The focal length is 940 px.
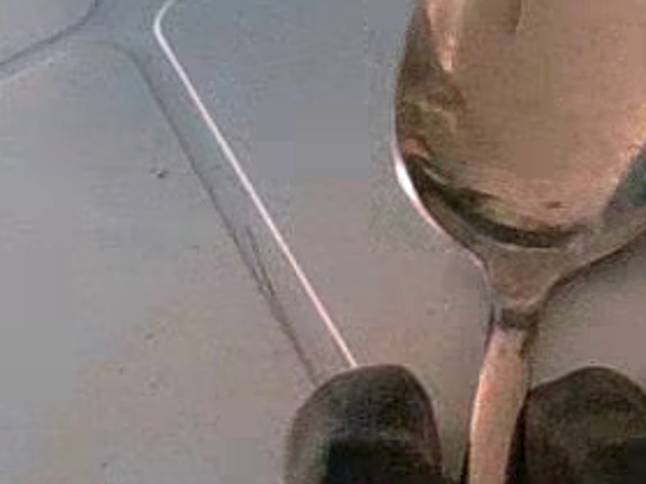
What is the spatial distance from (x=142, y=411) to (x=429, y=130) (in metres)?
0.051

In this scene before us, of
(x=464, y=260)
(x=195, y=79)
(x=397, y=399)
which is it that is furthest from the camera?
(x=195, y=79)

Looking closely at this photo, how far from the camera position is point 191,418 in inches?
4.27

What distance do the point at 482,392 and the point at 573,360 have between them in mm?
11

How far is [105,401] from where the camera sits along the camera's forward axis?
112mm

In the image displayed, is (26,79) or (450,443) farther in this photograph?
(26,79)

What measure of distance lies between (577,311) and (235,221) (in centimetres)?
4.6

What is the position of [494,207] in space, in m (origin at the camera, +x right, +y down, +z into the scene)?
(0.022, -0.004, 0.119)

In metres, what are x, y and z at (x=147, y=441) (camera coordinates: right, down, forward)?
(-0.020, 0.023, 0.107)

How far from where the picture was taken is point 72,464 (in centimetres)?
10.7

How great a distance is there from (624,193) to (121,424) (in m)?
0.068

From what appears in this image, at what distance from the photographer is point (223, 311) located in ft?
0.383

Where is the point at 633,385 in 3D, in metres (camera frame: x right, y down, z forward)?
(0.034, 0.016, 0.100)

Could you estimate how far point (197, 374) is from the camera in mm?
112

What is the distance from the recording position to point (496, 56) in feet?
0.405

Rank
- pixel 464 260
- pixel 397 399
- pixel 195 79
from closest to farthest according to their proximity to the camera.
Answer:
pixel 397 399 < pixel 464 260 < pixel 195 79

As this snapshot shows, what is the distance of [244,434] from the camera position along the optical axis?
0.105 m

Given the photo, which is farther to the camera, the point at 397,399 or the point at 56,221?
the point at 56,221

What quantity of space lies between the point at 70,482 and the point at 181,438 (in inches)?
0.53

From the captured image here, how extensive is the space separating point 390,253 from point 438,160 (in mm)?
15

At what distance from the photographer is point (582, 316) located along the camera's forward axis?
112 mm

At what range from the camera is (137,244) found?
0.411 feet

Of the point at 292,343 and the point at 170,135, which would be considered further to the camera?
the point at 170,135
